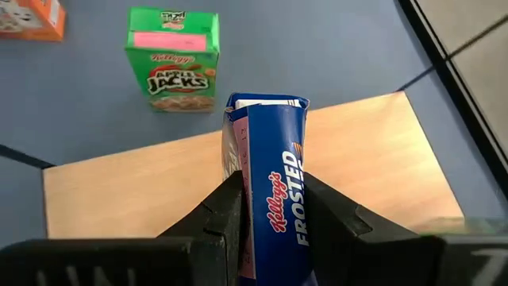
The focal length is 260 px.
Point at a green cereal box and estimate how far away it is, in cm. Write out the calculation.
Pixel: (171, 48)
Edges: (128, 56), (216, 64)
Span in pixels = √((216 − 128)² + (64 − 56)²) = 88 px
Real span ≈ 7.0 cm
Depth = focal length × real span / span in pixels = 260 × 7.0 / 88 = 20.7 cm
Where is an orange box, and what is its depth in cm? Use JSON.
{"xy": [32, 18], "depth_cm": 27.6}
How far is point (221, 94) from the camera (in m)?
0.320
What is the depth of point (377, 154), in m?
0.289
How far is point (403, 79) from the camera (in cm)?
38.0
